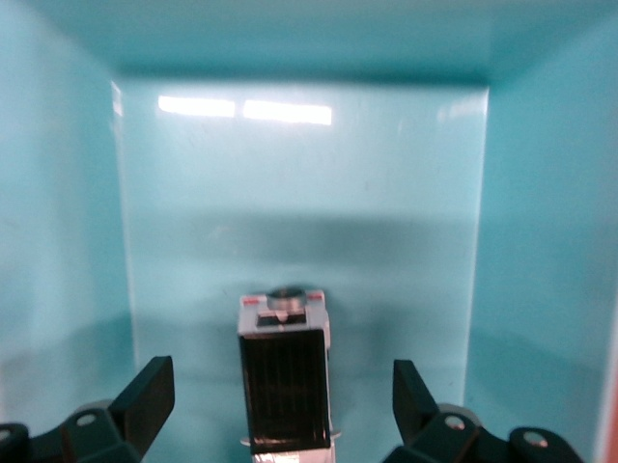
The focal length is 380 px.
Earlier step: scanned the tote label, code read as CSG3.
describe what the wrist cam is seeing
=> The view looks into a light blue, smooth-walled bin with bright light reflections on its far surface. A boxy white or silver item with a dark ribbed panel and small red patches sits in it. Two black gripper fingers show at the bottom left and right.
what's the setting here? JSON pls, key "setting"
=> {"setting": "inside a light blue, glossy bin"}
Distance of pixel (252, 208) from camera < 500 millimetres? Reply YES or NO.
=> YES.
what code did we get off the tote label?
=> The tote label code was CSG3.
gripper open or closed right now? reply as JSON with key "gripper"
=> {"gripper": "open"}
Which is closer to the camera if you compare the turquoise bin located at (58, 193) and pixel (412, 128)?
=> The turquoise bin located at (58, 193).
Give me the depth of the spot located at (286, 381).
=> Approximately 187 millimetres.
